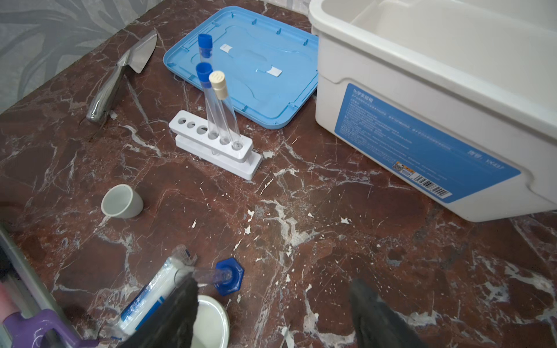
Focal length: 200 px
To approach the blue cap at pixel (204, 38) from its side facing toward the gripper, should you come in from the left or right, in the camera's view?
Right.

If you stood beside the camera facing the same way as the lens, which side is the white tub at pixel (439, 73) on, right or left?
Right.

